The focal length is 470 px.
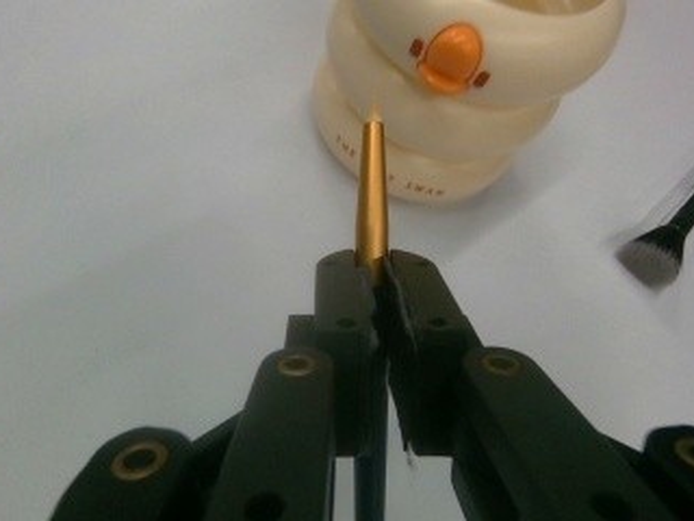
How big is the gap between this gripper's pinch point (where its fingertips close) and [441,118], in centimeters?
8.9

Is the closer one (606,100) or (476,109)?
(476,109)

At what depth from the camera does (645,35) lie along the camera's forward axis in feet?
1.09

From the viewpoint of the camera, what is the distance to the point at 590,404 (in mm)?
205

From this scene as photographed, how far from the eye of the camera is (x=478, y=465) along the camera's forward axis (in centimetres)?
7.0

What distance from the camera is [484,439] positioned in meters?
0.06

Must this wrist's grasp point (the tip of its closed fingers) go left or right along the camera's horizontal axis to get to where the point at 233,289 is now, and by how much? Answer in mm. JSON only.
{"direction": "left", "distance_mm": 51}

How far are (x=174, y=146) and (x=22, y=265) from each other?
79 millimetres

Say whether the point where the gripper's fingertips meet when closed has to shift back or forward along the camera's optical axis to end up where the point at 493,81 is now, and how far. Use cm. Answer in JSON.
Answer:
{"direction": "forward", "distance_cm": 3.8}

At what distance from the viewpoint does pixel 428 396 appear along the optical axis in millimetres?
79

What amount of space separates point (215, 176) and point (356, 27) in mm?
87

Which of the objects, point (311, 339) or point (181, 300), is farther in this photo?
point (181, 300)

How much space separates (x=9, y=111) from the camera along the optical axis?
0.20 meters

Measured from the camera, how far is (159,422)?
162 mm

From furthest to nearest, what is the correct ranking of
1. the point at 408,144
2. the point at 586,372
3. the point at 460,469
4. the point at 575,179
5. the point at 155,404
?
the point at 575,179, the point at 586,372, the point at 408,144, the point at 155,404, the point at 460,469

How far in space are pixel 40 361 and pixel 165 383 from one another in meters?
0.04

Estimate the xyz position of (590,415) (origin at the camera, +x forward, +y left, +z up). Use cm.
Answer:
(20.3, -10.3, -6.6)

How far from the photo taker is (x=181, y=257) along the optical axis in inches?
7.43

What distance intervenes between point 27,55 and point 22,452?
0.569ft

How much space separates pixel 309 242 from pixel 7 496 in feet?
0.45

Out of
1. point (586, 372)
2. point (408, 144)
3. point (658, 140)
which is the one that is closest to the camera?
point (408, 144)

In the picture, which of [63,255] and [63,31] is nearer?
[63,255]

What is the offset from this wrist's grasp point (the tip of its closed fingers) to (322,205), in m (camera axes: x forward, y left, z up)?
(0.100, 0.017, 0.033)

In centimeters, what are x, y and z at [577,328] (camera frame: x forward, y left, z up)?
(21.9, -10.6, -3.1)

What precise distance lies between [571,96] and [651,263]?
0.376ft

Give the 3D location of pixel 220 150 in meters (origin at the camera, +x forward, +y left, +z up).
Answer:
(0.213, 0.058, 0.050)

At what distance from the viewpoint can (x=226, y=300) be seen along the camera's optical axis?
18.6 cm
